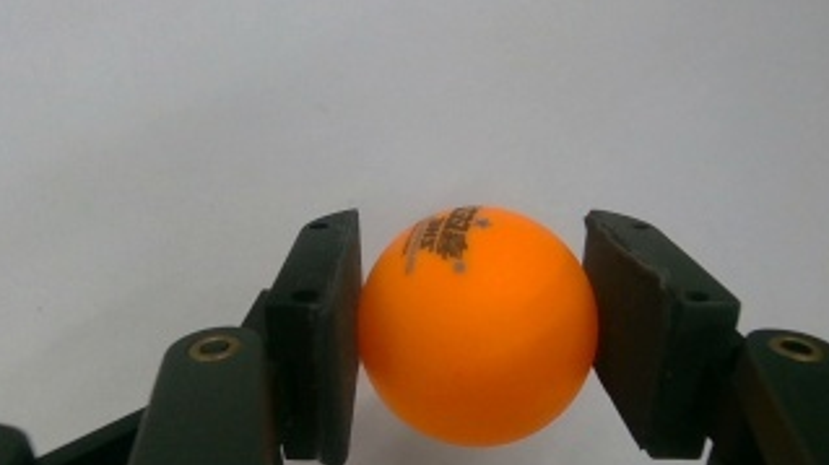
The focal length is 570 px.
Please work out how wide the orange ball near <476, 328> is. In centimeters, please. 3.5 cm
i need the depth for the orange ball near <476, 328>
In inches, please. 2.9 in
